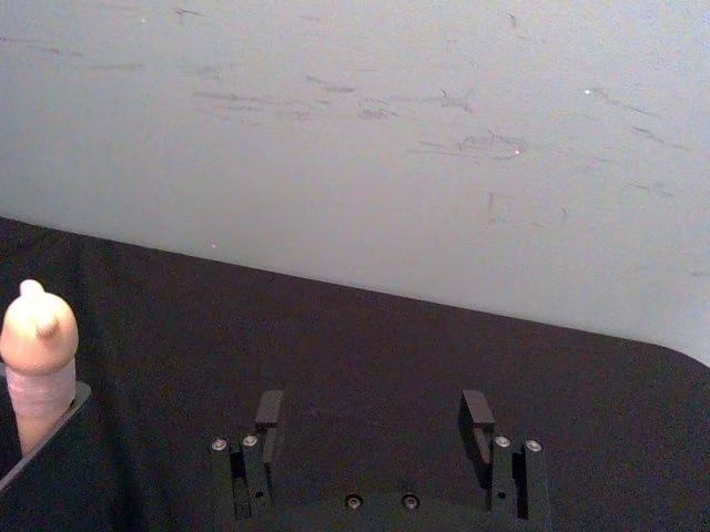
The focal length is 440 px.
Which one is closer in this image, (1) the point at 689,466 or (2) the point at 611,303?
(1) the point at 689,466

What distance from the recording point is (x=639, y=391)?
0.35m

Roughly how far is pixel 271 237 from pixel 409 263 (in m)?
0.14

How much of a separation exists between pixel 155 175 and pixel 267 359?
0.21m

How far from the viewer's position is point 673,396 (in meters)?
0.35

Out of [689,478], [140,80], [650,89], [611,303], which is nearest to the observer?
[689,478]

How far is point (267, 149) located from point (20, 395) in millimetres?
299

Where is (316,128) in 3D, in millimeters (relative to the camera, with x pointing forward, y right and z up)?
(363, -30, 115)

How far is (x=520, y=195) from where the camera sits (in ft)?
1.19

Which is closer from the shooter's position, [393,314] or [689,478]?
[689,478]

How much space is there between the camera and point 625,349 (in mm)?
395

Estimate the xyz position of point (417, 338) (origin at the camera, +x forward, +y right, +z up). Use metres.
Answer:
(0.372, 0.055, -0.061)

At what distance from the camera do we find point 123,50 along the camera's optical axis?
1.172 ft

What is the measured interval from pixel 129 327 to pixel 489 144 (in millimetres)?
320

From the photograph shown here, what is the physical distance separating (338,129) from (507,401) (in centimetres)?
25.2

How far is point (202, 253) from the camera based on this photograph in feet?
1.46

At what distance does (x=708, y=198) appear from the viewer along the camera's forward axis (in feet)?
1.11

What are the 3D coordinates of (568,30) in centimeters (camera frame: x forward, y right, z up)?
(30.0, 15.0, 16.4)

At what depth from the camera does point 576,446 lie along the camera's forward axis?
11.65 inches

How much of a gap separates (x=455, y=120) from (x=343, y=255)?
0.16 metres

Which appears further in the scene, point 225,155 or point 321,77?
point 225,155

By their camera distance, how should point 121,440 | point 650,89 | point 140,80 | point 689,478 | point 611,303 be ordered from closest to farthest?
point 121,440
point 689,478
point 650,89
point 140,80
point 611,303

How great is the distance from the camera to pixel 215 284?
0.40 metres
